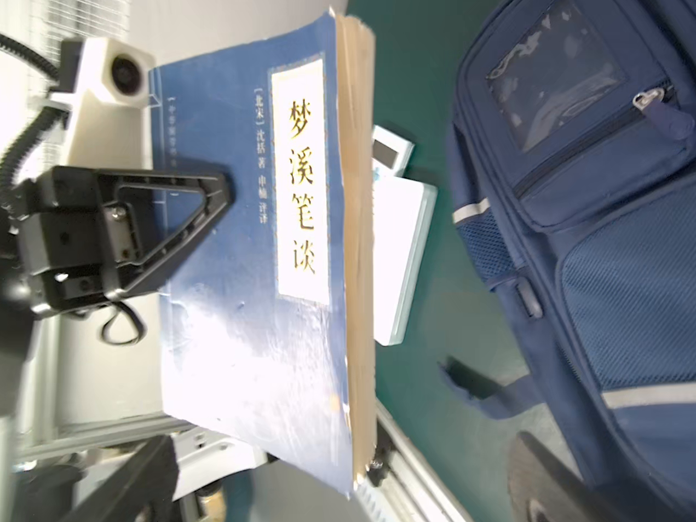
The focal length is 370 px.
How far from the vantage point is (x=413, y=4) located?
1.637 feet

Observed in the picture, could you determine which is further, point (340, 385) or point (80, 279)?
point (80, 279)

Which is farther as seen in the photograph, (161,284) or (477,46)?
(477,46)

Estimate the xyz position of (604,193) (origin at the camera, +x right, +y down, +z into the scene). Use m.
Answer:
(0.167, -0.042, 0.243)

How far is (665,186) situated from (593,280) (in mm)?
66

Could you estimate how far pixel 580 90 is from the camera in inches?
10.21

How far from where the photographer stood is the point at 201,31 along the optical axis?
55.8 centimetres

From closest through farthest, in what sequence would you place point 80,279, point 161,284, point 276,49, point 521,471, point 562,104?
point 521,471, point 276,49, point 80,279, point 161,284, point 562,104

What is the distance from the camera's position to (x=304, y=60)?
154 millimetres

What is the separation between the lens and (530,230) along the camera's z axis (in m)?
0.302

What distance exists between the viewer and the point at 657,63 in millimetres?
224

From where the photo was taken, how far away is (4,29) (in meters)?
0.448

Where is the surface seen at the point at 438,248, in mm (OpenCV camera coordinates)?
(108, -15, 441)

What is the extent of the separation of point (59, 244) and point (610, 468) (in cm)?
36.6

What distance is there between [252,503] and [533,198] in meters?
0.860

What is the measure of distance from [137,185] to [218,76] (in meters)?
0.069

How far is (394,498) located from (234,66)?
0.492m

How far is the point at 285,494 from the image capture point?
2.348 feet

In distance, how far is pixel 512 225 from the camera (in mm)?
321

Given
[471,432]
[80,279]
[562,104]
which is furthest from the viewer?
[471,432]

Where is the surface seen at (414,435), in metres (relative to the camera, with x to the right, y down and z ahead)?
(0.081, 0.198, 0.461)

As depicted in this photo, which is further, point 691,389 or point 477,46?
point 477,46

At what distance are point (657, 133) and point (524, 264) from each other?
0.120 metres
